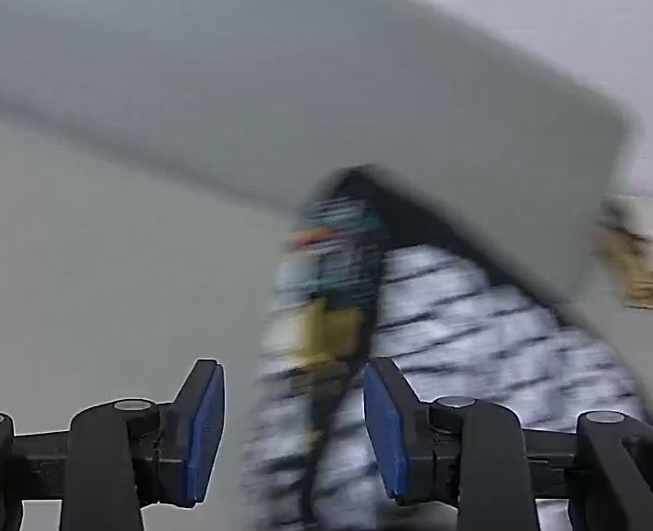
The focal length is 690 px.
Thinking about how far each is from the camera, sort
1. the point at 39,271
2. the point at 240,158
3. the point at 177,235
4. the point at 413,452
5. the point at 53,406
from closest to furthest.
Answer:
the point at 413,452 < the point at 53,406 < the point at 39,271 < the point at 177,235 < the point at 240,158

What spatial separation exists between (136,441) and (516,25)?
32.00 inches

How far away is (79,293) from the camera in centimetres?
43.4

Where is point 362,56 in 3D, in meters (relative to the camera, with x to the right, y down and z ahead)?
(0.038, -0.215, 0.682)

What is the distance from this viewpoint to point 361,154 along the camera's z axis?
0.696m

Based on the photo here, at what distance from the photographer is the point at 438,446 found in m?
0.105

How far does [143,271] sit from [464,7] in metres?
0.533

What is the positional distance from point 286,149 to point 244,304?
231mm

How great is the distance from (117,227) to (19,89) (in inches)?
8.85

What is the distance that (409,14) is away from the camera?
0.687m

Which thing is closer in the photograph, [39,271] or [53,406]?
[53,406]

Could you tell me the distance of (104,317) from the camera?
42.4cm

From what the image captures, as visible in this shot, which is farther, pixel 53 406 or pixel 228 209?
pixel 228 209

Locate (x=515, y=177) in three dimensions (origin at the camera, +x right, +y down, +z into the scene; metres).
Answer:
(0.211, -0.096, 0.736)

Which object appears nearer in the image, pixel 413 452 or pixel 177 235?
pixel 413 452

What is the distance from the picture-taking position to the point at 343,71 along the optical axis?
0.679 m

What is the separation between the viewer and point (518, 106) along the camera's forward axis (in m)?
0.725

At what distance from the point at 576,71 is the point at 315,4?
0.379m

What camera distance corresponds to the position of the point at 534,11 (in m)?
0.788

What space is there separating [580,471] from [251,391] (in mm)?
336

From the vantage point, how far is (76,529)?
0.230 feet

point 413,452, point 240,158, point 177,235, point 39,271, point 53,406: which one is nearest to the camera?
point 413,452

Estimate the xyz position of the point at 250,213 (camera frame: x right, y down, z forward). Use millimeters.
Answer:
(-70, -48, 631)
